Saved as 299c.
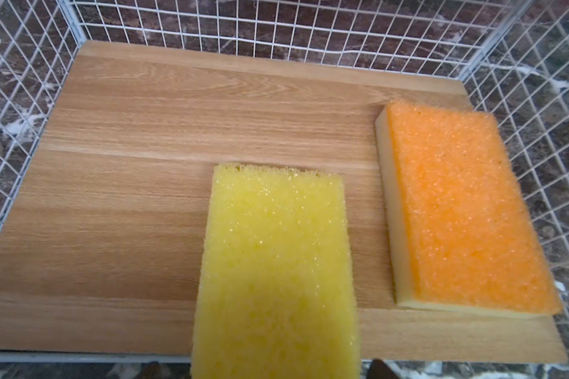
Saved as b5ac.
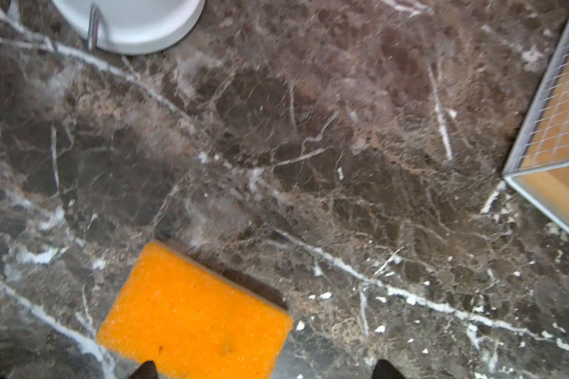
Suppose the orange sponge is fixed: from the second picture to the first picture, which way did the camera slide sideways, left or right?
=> left
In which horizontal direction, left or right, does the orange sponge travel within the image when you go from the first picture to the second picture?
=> left
